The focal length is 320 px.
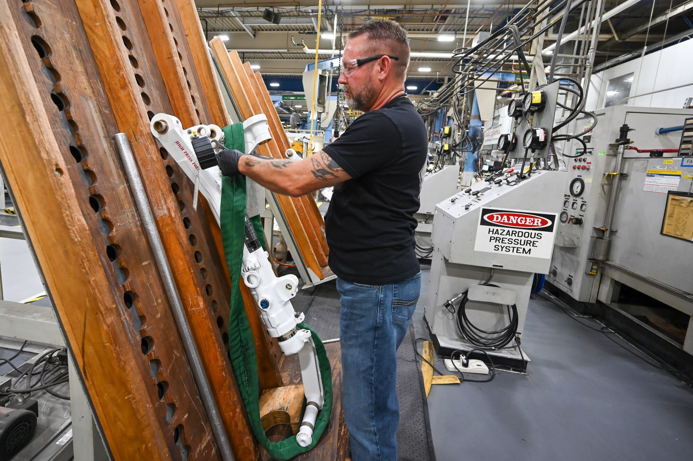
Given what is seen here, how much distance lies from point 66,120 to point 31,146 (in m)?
0.14

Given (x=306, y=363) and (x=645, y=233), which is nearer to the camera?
(x=306, y=363)

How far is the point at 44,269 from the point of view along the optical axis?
2.39 ft

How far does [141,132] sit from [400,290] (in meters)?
0.99

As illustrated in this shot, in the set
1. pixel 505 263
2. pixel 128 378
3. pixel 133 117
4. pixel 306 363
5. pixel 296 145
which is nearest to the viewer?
pixel 128 378

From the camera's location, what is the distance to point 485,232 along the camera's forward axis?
7.47ft

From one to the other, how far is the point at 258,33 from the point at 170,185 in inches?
479

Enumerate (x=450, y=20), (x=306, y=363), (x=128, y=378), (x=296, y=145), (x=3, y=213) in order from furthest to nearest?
1. (x=450, y=20)
2. (x=296, y=145)
3. (x=3, y=213)
4. (x=306, y=363)
5. (x=128, y=378)

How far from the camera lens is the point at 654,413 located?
7.09ft

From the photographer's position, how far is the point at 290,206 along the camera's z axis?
2.87 metres

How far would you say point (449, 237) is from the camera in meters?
2.39

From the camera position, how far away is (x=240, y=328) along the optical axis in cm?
110

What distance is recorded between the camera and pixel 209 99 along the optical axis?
148 cm

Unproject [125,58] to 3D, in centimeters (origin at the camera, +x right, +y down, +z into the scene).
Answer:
(-63, -50, 93)

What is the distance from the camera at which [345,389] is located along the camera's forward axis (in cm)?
125

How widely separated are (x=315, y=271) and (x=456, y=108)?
3.74m

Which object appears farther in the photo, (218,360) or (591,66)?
(591,66)

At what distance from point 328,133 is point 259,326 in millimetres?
4917

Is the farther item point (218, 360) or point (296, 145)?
point (296, 145)

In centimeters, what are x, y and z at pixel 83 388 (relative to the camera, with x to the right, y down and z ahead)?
(-63, 38, 78)

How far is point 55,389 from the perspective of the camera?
173 cm

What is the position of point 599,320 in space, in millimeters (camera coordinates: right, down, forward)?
(2700, 965, 3465)

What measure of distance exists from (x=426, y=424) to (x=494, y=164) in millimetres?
6033
